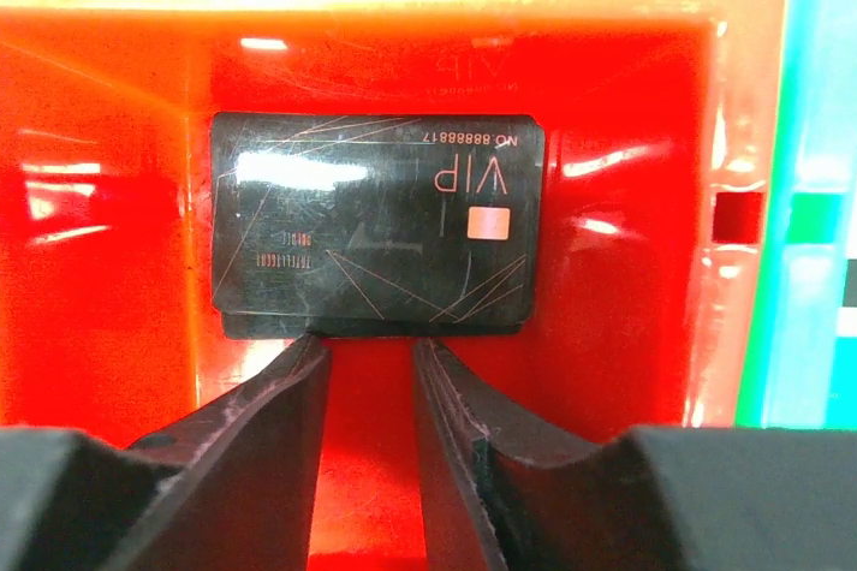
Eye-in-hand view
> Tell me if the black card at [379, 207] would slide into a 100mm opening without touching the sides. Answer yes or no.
yes
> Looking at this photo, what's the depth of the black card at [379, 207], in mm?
The depth is 137mm.
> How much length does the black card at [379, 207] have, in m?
Maybe 0.085m.
